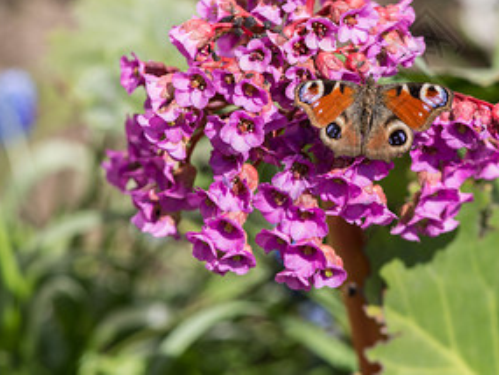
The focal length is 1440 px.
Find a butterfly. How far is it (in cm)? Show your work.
Position in the image: (372, 114)
Opposite edges: (296, 104), (449, 109)
Span in pixels = √((449 − 296)² + (109 − 104)²) = 153 px
True span ≈ 4.8 cm
Depth = focal length × true span ÷ span in pixels = 1440 × 4.8 ÷ 153 = 45.2 cm
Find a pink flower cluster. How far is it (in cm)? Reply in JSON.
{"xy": [277, 134], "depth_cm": 46.8}
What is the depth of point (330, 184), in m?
0.454
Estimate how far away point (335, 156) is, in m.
0.454
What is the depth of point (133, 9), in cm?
73.9
